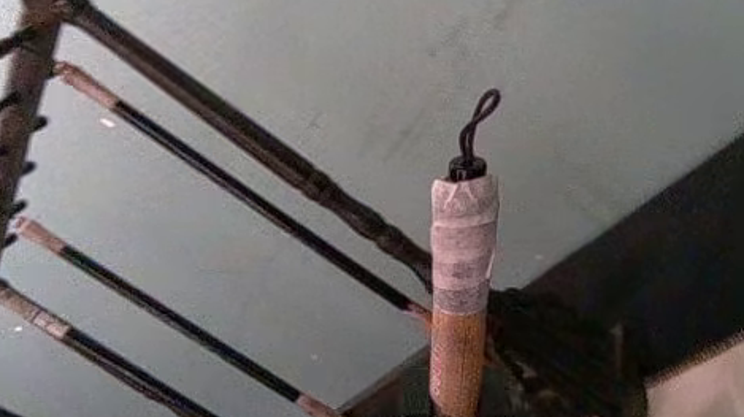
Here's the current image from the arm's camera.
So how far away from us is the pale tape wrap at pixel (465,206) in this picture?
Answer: 13.0 centimetres
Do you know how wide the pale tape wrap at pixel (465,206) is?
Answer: 1.4 centimetres
